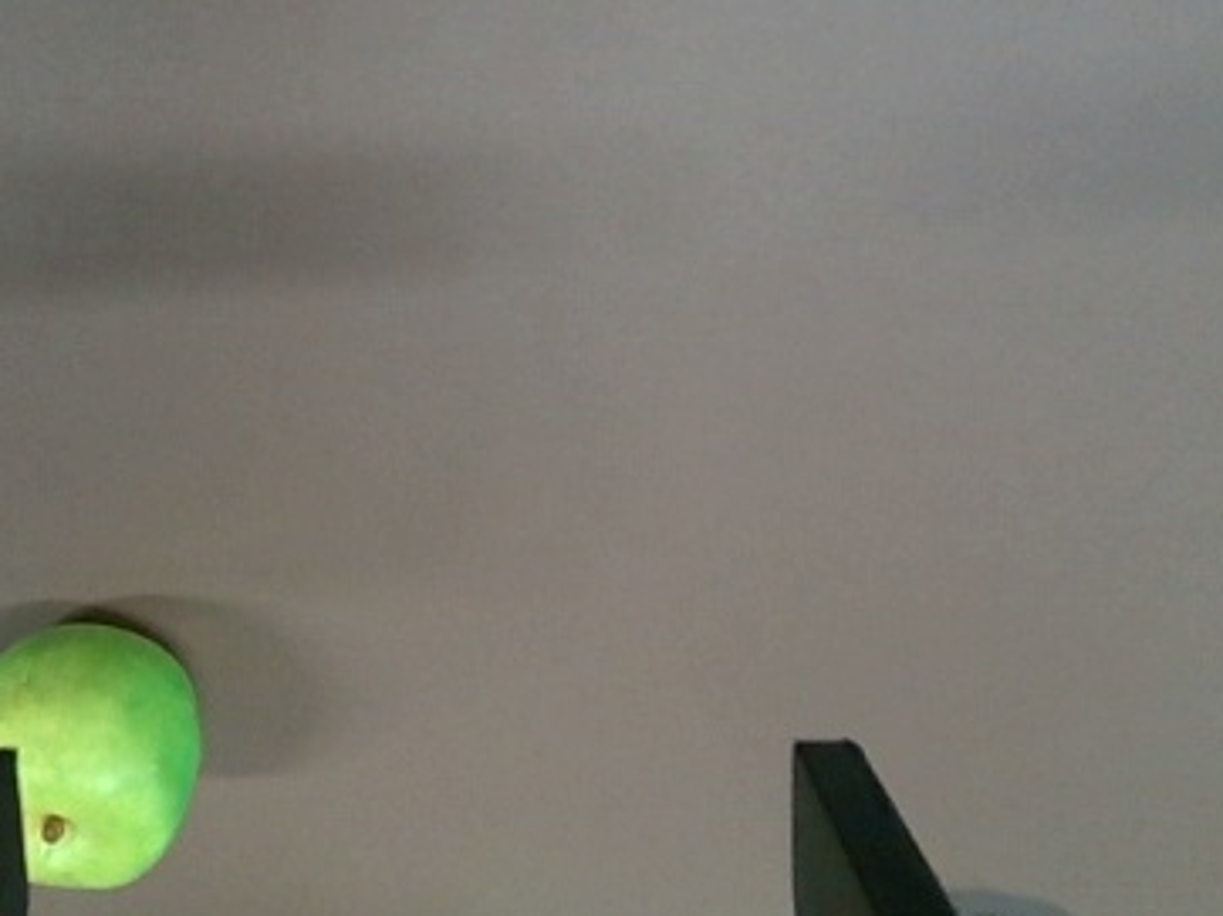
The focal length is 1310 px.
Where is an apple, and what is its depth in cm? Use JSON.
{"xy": [86, 752], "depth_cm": 38.9}
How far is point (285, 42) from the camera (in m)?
0.359
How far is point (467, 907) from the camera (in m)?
0.508
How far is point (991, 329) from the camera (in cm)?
40.0
